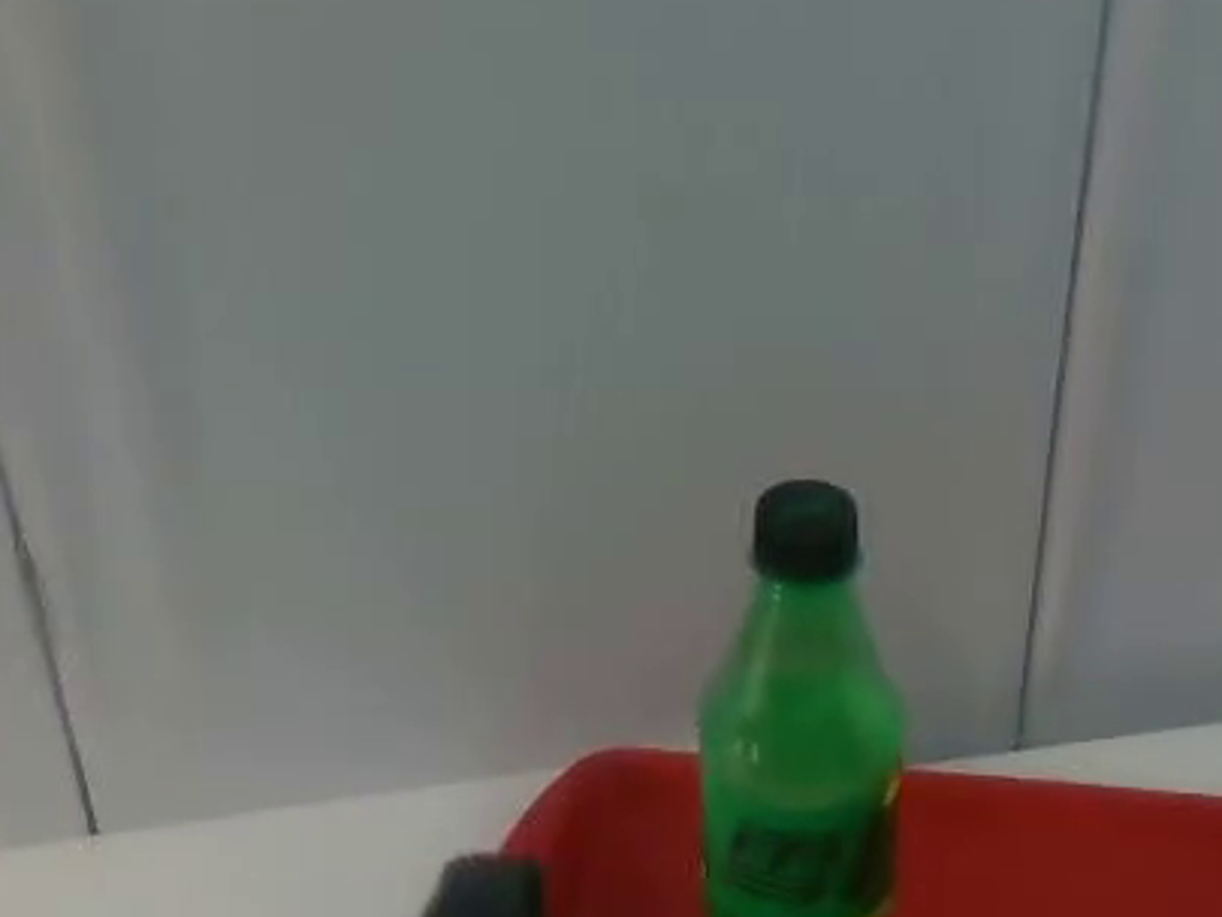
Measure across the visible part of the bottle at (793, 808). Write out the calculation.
Actual size ~ 5.6 cm
Endpoints: (704, 808), (894, 808)
Size in the image = 894 - 704 = 190 px
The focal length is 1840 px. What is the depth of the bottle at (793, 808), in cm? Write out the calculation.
Distance = focal length * actual size / size in the image = 1840 * 5.6 / 190 = 54.2 cm
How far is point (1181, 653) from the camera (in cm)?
80.5
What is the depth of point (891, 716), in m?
0.542
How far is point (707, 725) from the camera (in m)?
0.547
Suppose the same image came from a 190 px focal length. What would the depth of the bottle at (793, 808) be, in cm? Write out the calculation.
Distance = focal length * actual size / size in the image = 190 * 5.6 / 190 = 5.6 cm
